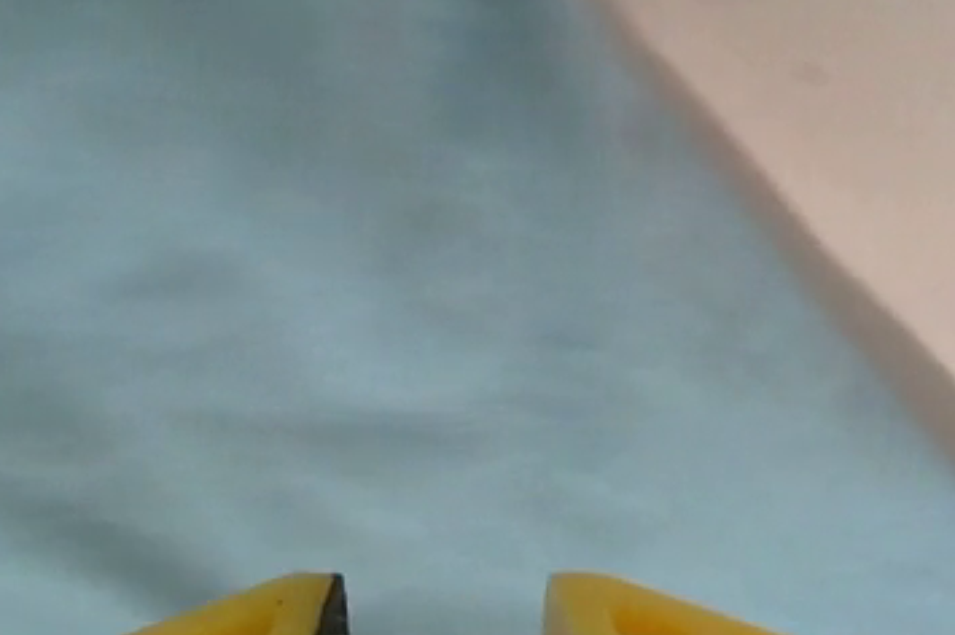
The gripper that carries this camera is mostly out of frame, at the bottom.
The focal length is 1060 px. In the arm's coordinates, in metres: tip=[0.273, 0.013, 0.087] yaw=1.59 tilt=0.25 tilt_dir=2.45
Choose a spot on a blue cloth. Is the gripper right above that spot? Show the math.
Blue cloth: at (203, 219)
Where the gripper would land: (361, 347)
Gap right in the image ≈ -0.022 m
Gap up in the image ≈ 0.021 m
Image right, in the arm's axes = (cos(yaw), sin(yaw)) = (cos(1.59), sin(1.59)) = (-0.019, 1.000)
Image up, in the arm's axes = (-sin(yaw), cos(yaw)) = (-1.000, -0.019)
Move = gap right × image right + gap up × image up = -0.022 × (-0.019, 1.000) + 0.021 × (-1.000, -0.019) = (-0.021, -0.022) m
Goal = tip + move = (0.273, 0.013) + (-0.021, -0.022) = (0.252, -0.009) m
Length of the move = √((-0.021)² + (-0.022)²) = 0.030 m
Lined up (within 0.02 m)? 0.030 ≥ 0.02, so no
